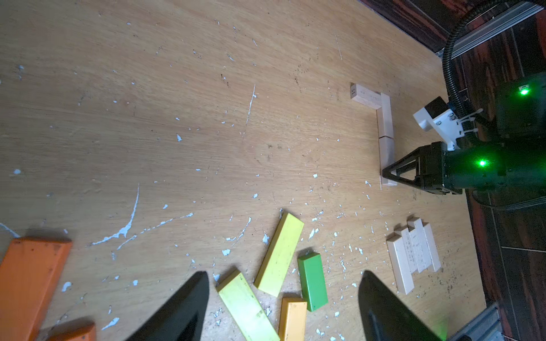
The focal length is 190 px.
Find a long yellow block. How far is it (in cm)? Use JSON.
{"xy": [272, 274], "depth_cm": 22.8}
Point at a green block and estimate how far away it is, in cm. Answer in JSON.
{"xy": [310, 263], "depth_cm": 25.4}
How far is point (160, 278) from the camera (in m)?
0.19
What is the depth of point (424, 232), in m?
0.41
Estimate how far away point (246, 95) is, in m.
0.26
